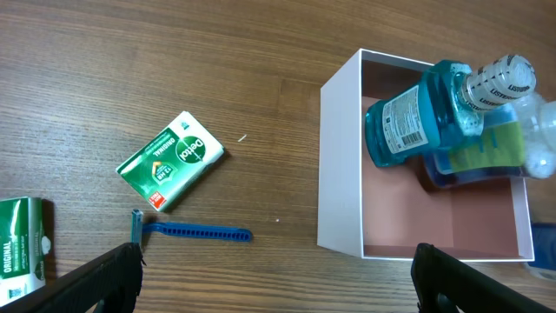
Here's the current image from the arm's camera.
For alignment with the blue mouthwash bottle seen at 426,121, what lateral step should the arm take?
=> Right by 135 millimetres
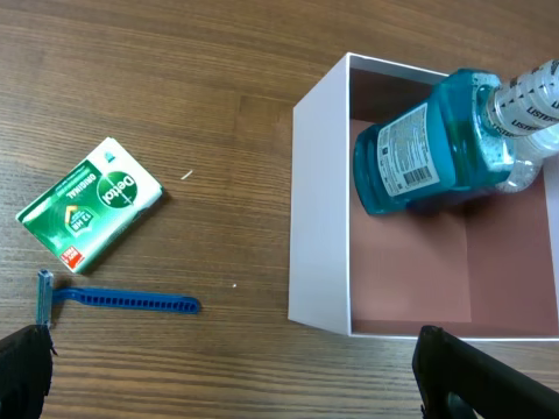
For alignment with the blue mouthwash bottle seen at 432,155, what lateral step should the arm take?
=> Right by 135 millimetres
